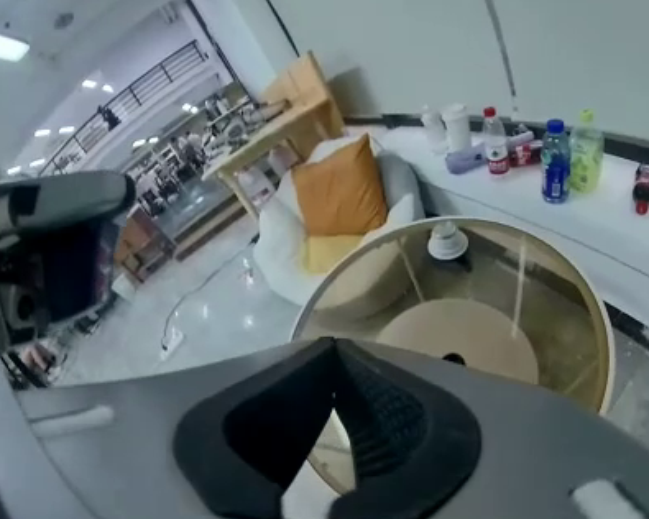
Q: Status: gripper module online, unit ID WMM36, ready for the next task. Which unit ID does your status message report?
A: WMM36
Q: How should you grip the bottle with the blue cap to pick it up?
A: Gently around its sides, keeping it upright.
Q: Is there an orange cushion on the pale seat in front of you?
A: Yes, an orange cushion is resting on the pale seat.
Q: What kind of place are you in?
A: I'm in a large, bright indoor space with a shiny floor and an upper level with a railing.
Q: Depth estimate for the surface at (531, 153), please.
A: 56.3 cm
Q: What's the z-distance of the small white pot @ (447, 242) from the camera?
A: 46.1 cm
Q: Tell me the distance between the camera and the surface at (115, 321).
A: 257.4 cm
